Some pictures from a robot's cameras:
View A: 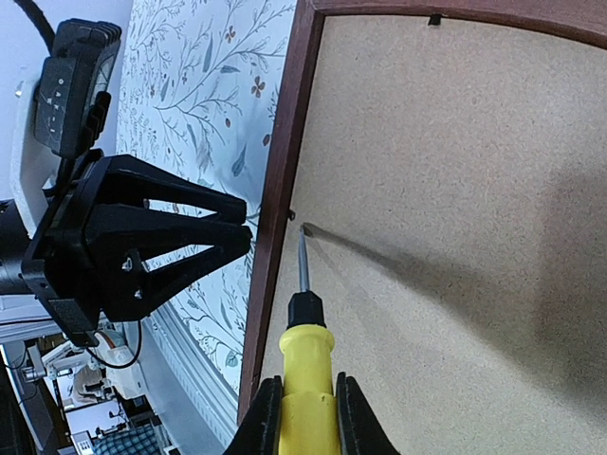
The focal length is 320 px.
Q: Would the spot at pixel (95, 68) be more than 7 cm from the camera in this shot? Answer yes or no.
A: yes
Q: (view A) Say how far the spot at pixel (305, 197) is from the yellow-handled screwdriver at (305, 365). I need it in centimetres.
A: about 8.9 cm
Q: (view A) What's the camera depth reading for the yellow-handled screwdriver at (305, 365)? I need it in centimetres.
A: about 9.1 cm
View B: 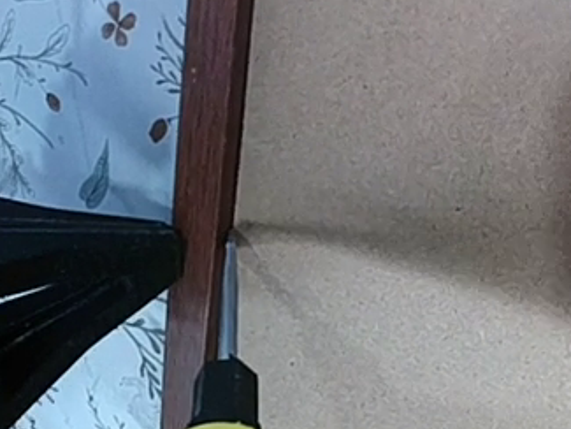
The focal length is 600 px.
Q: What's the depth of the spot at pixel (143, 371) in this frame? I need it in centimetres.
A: about 20.6 cm
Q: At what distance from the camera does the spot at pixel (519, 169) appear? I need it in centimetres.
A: about 11.9 cm
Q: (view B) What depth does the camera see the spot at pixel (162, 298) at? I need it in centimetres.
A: about 19.0 cm
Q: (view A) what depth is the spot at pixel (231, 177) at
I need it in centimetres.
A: about 22.5 cm
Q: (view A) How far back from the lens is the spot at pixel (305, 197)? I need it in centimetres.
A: about 16.0 cm
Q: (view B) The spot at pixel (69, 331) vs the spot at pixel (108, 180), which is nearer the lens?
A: the spot at pixel (69, 331)
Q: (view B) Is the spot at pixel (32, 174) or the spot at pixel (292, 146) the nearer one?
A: the spot at pixel (292, 146)
